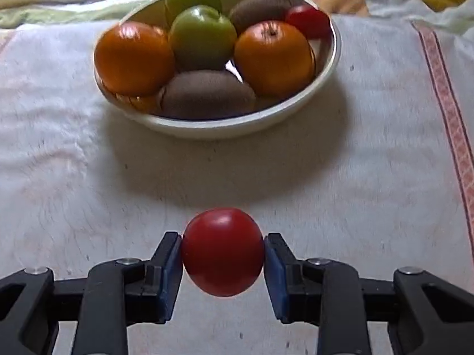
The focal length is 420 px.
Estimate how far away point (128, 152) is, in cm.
31.4
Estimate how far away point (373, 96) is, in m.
0.322
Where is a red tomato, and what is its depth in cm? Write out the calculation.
Pixel: (222, 251)
Endpoints: (222, 208), (222, 297)
Apparent size = 297 − 208 = 89 px
True size ≈ 3.0 cm
Depth = focal length × true size ÷ apparent size = 420 × 3.0 ÷ 89 = 14.2 cm
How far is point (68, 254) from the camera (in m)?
0.260
